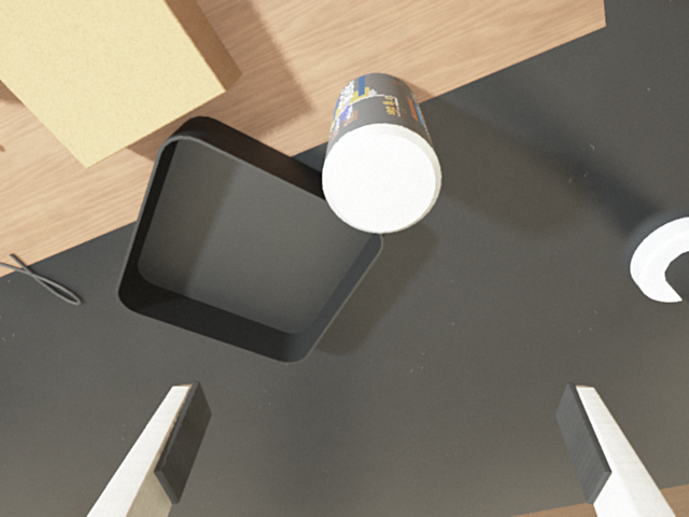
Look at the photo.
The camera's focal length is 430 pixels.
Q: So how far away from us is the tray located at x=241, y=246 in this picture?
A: The tray located at x=241, y=246 sits about 0.410 meters away.
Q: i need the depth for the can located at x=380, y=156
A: That's 0.228 meters.
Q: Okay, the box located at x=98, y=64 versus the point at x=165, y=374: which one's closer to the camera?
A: The box located at x=98, y=64 sits closer.
